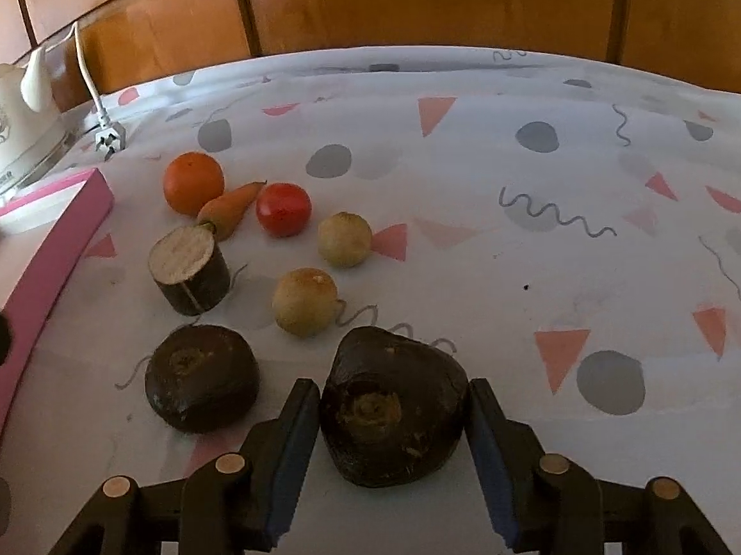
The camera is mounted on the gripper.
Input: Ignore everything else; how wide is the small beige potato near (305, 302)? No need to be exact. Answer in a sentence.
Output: The real width of the small beige potato near (305, 302) is roughly 3 cm.
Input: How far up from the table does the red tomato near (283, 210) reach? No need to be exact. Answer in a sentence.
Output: As it sits, the red tomato near (283, 210) is 2 cm tall.
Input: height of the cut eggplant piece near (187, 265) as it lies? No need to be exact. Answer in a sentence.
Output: In this pose, the height of the cut eggplant piece near (187, 265) is 2 cm.
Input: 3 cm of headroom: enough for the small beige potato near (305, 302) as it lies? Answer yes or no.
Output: yes
